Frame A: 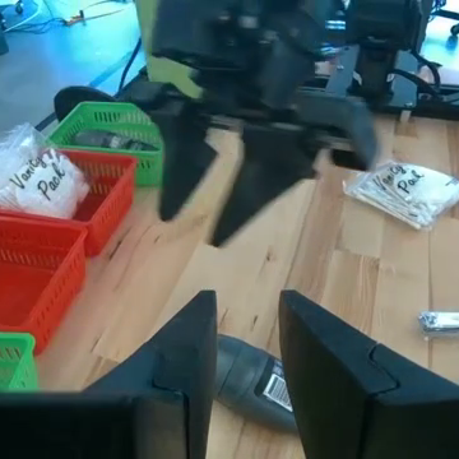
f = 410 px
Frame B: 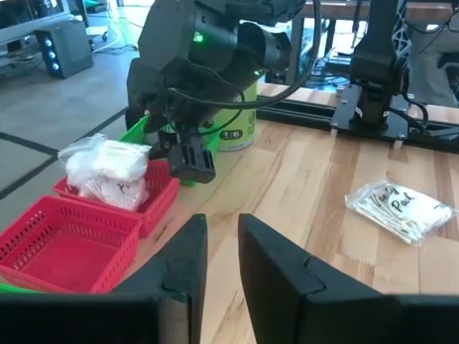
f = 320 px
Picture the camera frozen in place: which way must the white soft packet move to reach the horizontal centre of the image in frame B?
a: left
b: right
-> a: left
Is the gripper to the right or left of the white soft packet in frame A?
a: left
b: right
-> a: left
